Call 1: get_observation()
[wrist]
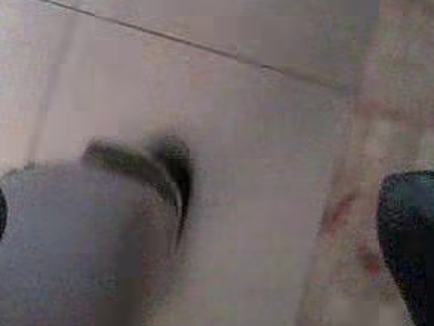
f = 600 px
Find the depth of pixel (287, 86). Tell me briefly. Around 60.1 centimeters.
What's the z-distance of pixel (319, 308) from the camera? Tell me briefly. Around 61.4 centimeters.
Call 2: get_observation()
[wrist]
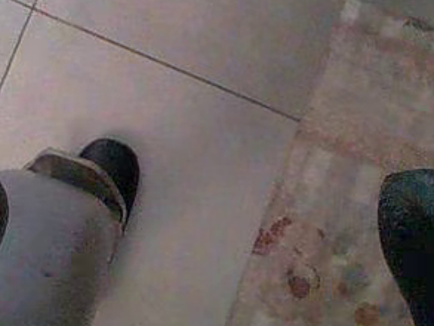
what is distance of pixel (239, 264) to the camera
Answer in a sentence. The camera is 61.5 centimeters from pixel (239, 264).
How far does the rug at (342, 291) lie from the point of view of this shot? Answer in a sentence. The depth is 62.7 centimeters.
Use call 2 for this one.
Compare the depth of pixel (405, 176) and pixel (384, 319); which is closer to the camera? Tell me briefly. Pixel (405, 176), by the look of it.
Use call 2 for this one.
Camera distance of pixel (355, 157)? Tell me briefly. Approximately 62.0 centimeters.
